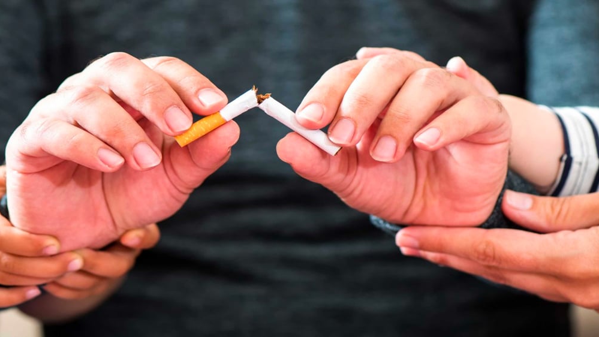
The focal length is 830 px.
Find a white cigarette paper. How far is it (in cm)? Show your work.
Pixel: (296, 126)
Opposite edges: (262, 101), (337, 152)
Apparent size = sqrt((337 - 262)**2 + (152 - 101)**2) = 91 px
Physical size ~ 4.1 cm
Distance from the camera = focal length * physical size / apparent size = 830 * 4.1 / 91 = 37.4 cm
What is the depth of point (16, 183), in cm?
38.9
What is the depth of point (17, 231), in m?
0.402
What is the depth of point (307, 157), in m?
0.378
